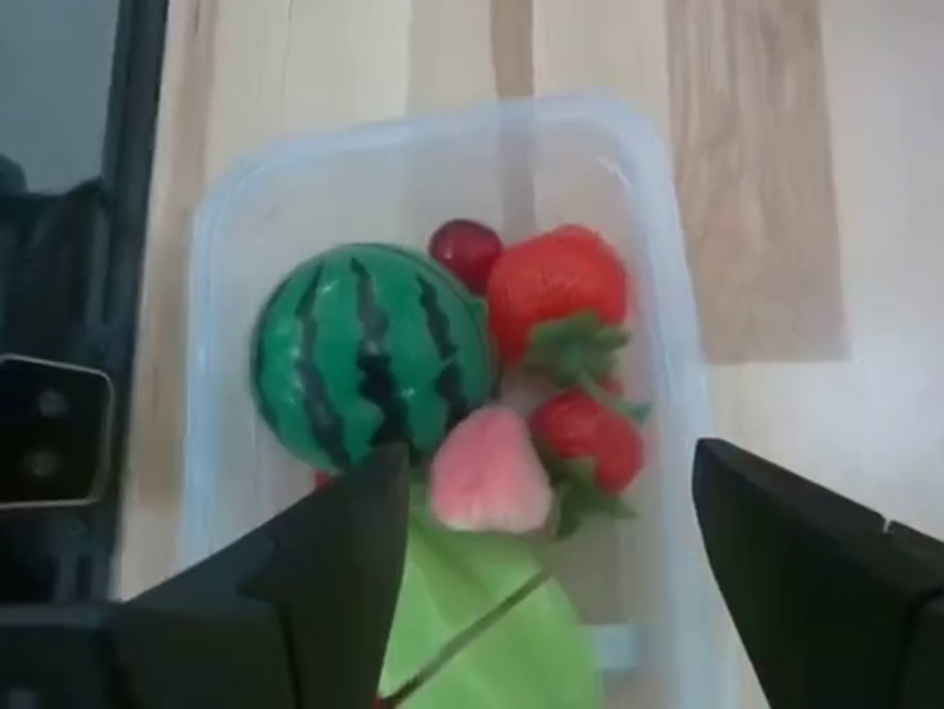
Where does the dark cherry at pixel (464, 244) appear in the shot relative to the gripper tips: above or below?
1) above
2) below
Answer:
1)
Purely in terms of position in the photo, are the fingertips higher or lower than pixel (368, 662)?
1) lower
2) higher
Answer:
2)
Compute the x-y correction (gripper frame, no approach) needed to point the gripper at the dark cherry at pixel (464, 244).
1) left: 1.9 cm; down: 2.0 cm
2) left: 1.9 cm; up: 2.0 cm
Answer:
2)
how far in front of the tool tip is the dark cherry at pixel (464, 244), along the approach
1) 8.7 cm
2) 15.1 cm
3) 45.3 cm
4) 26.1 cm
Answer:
1)
